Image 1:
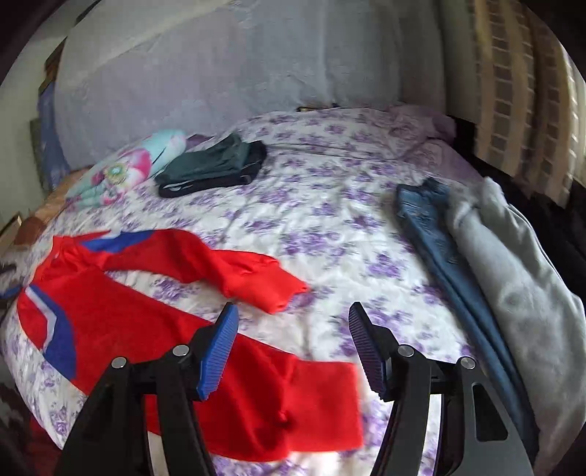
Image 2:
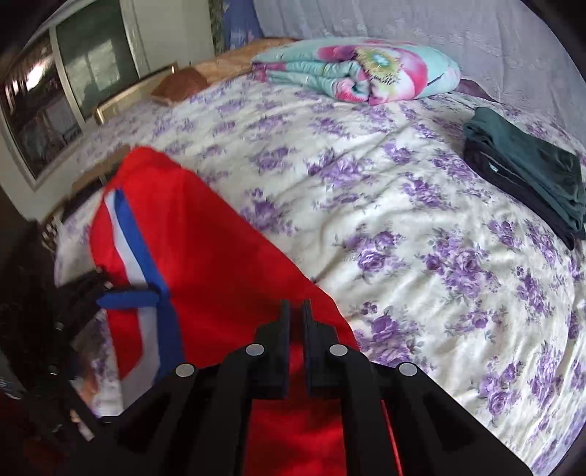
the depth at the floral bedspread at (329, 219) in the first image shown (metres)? roughly 0.346 m
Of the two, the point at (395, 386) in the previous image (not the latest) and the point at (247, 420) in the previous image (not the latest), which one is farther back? the point at (247, 420) in the previous image (not the latest)
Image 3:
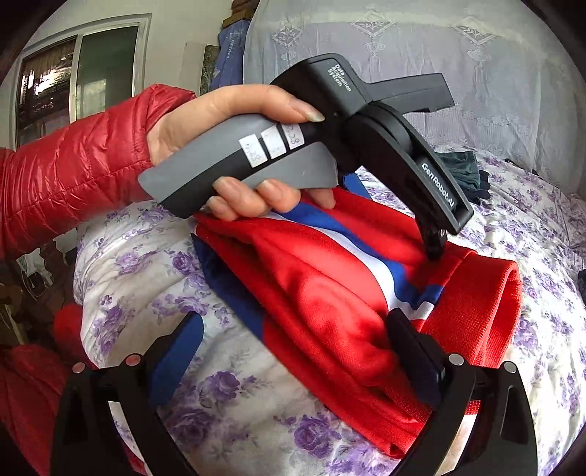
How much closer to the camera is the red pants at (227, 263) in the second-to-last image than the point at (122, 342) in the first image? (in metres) 0.026 m
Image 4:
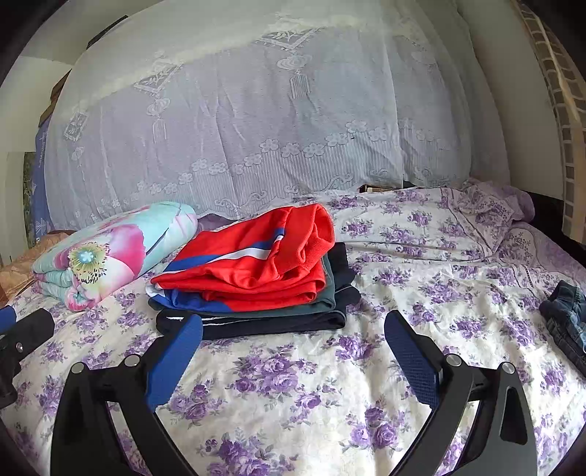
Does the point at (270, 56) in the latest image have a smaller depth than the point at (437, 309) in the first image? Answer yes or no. no
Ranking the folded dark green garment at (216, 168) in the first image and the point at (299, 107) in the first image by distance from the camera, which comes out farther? the point at (299, 107) in the first image
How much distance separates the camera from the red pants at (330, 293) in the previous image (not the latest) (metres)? roughly 0.100 m
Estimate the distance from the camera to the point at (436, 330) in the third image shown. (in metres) roughly 0.094 m
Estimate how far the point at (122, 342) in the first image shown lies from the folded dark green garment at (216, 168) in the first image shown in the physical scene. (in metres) roughly 0.409 m
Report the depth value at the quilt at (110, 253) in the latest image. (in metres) roughly 0.318 m
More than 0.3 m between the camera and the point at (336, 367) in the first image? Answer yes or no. no
